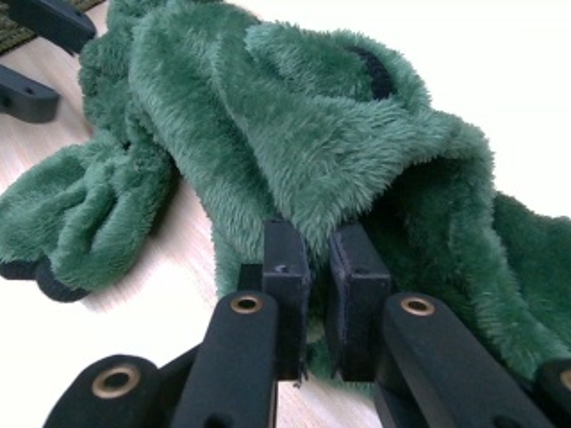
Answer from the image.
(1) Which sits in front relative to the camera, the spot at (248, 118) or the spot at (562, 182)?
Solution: the spot at (248, 118)
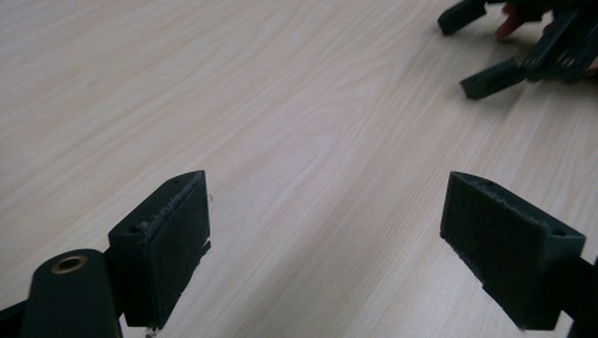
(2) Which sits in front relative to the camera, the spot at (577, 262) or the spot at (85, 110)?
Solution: the spot at (577, 262)
